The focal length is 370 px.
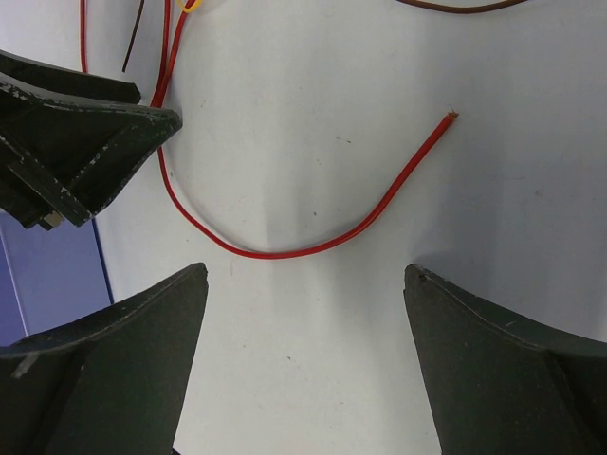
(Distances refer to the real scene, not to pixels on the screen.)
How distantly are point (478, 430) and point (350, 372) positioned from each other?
10.4 centimetres

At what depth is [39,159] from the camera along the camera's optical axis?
17.7 centimetres

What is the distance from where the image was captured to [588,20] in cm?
10.3

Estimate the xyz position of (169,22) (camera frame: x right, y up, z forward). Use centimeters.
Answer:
(-8.5, 12.7, 22.5)

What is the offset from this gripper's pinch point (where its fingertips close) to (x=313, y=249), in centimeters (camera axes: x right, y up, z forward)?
(0.4, 0.7, 3.4)

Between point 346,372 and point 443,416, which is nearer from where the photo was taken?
point 443,416

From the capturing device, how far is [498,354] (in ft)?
0.247

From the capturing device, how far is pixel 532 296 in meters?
0.125

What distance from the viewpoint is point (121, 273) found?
0.340 m

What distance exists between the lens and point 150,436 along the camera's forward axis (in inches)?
3.76

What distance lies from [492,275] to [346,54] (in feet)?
0.343

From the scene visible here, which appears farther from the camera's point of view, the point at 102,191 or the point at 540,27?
the point at 102,191

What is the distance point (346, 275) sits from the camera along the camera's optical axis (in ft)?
0.574

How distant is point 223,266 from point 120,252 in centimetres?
15.1

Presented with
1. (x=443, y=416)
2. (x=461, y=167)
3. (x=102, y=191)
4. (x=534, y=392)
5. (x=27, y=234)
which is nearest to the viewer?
(x=534, y=392)

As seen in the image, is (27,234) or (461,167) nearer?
(461,167)

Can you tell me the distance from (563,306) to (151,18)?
273 mm

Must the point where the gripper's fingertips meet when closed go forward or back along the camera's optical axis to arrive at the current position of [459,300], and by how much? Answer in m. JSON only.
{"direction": "back", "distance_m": 0.049}

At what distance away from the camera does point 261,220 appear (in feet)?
0.674

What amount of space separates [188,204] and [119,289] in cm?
16.0

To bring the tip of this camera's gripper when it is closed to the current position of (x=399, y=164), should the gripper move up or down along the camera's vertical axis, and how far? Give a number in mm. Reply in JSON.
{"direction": "up", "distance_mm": 43}

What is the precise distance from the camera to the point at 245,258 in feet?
0.725

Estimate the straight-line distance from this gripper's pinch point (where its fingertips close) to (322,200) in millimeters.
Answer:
41

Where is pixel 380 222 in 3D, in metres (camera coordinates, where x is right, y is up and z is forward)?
(0.031, 0.003, 0.158)

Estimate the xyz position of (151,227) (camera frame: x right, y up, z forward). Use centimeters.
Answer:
(-12.2, 0.2, 28.8)

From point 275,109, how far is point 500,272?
125 millimetres

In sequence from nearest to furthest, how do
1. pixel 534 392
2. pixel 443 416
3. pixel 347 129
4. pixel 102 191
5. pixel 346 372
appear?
pixel 534 392, pixel 443 416, pixel 347 129, pixel 346 372, pixel 102 191
